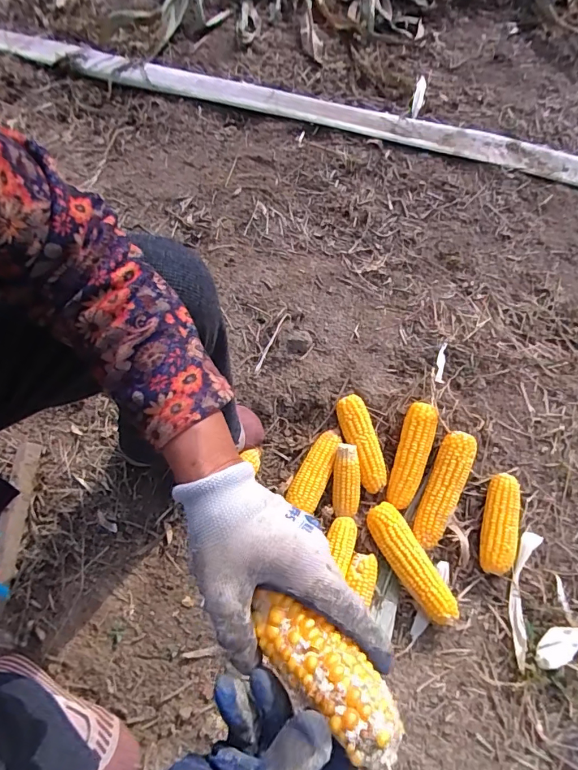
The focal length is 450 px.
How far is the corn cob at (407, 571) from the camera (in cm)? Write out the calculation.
Opposite edges: (373, 507), (450, 624)
Actual span ≈ 21.5 cm
Span in the image = √((450 − 373)² + (624 − 507)²) = 140 px
Depth = focal length × actual span ÷ span in the image = 450 × 21.5 ÷ 140 = 69.1 cm
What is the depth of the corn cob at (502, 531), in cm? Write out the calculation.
Opposite edges: (506, 473), (495, 575)
Actual span ≈ 16.4 cm
Span in the image = √((506 − 495)² + (575 − 473)²) = 103 px
Depth = focal length × actual span ÷ span in the image = 450 × 16.4 ÷ 103 = 71.7 cm
